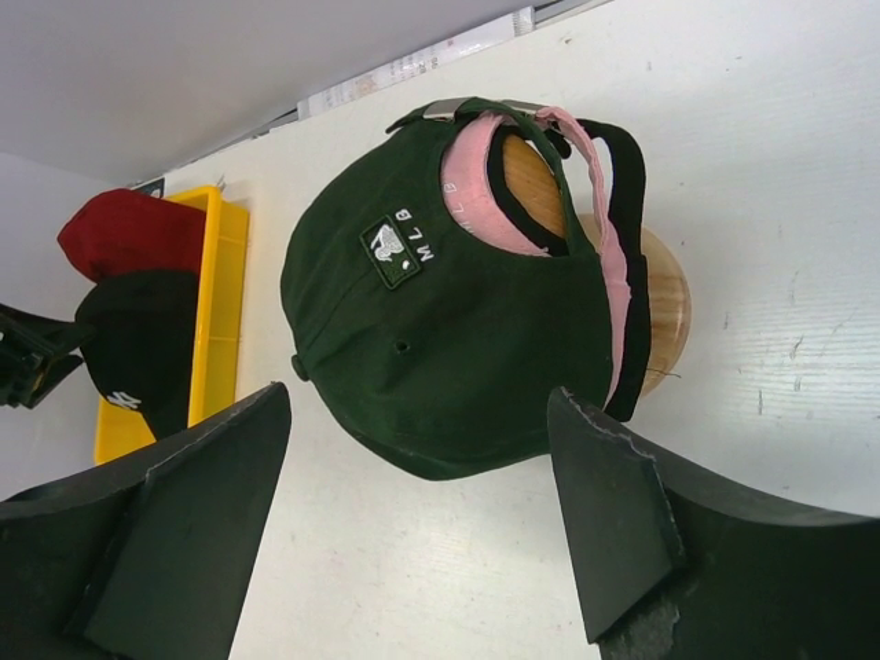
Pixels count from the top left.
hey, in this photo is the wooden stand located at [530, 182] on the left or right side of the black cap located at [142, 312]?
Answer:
right
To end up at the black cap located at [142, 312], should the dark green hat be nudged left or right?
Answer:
left
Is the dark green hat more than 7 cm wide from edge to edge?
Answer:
yes
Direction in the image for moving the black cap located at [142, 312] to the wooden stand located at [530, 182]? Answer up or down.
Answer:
up
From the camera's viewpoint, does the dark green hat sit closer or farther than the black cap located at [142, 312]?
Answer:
closer
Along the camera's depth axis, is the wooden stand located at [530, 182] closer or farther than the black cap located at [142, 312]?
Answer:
closer
